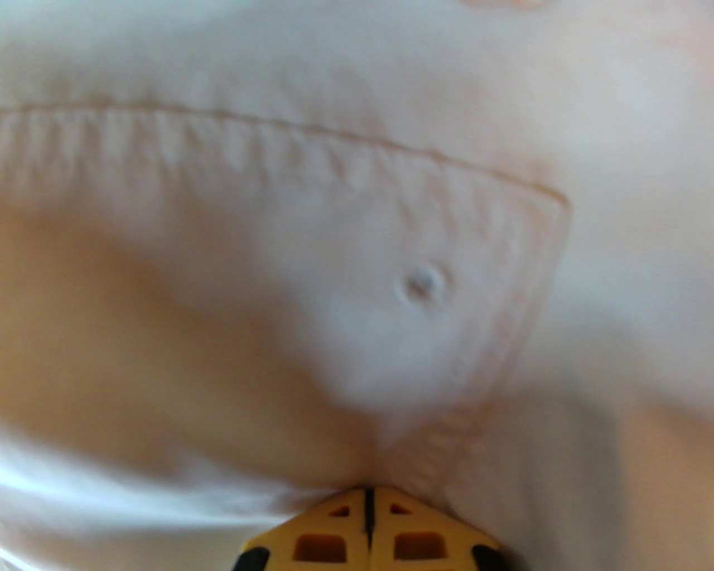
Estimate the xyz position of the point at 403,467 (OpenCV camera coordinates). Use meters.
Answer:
(0.010, 0.039, 0.084)

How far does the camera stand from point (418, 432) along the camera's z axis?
0.264ft

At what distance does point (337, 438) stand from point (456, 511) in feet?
0.112

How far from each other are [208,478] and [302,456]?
0.026 m

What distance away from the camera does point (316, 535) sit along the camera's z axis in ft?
0.219

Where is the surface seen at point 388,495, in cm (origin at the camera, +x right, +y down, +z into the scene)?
(0.7, 4.5, 8.1)

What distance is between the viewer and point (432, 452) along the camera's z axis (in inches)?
3.18

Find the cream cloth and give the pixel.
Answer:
(357, 233)

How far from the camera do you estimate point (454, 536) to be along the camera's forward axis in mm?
64

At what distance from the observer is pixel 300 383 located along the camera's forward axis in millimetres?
77

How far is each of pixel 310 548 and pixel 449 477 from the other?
0.036 m

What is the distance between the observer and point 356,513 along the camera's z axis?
0.073m

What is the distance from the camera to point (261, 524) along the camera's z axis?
0.088m

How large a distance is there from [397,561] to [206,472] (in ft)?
0.166

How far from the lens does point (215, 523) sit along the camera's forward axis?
90 mm
